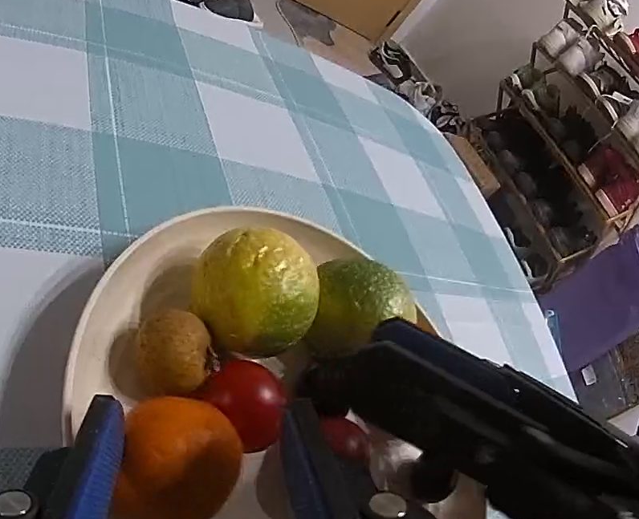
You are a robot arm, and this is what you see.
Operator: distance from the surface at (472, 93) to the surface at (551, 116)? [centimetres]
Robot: 60.0cm.
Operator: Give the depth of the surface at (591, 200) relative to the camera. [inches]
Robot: 57.0in.
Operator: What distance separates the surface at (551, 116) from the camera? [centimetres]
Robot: 158.3cm.
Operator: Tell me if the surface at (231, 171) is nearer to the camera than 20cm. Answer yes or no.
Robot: No.
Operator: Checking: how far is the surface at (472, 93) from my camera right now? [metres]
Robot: 2.114m.
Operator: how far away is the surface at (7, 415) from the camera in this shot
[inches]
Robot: 4.9in.
